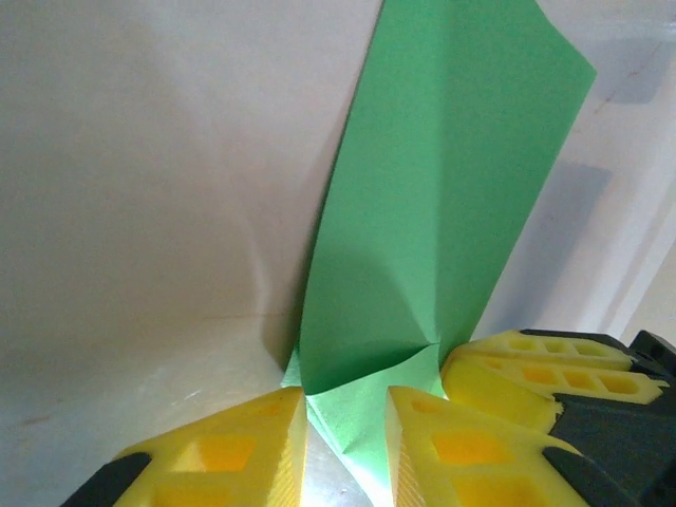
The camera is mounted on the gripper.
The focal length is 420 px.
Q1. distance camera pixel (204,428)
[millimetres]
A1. Depth: 71 mm.

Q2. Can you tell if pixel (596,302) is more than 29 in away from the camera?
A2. No.

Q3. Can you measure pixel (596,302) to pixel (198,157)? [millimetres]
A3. Approximately 363 mm.

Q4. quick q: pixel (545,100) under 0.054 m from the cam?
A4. No.

